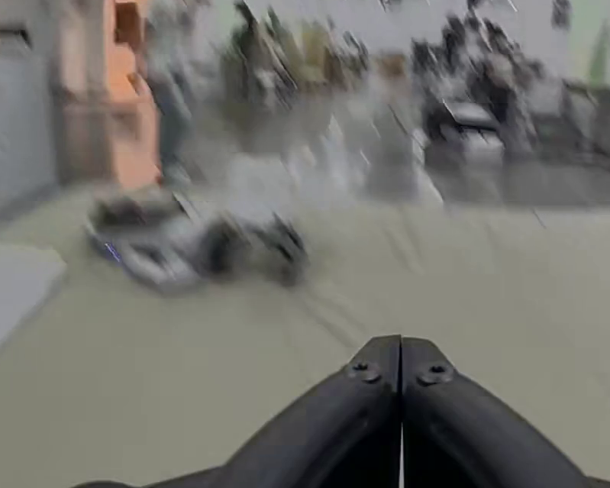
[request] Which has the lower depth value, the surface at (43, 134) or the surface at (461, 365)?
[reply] the surface at (461, 365)
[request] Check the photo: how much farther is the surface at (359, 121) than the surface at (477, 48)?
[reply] around 1.54 meters
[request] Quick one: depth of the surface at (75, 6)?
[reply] around 5.95 meters
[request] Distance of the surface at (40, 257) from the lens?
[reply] around 0.76 meters
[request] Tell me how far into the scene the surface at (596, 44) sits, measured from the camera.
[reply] around 2.90 meters
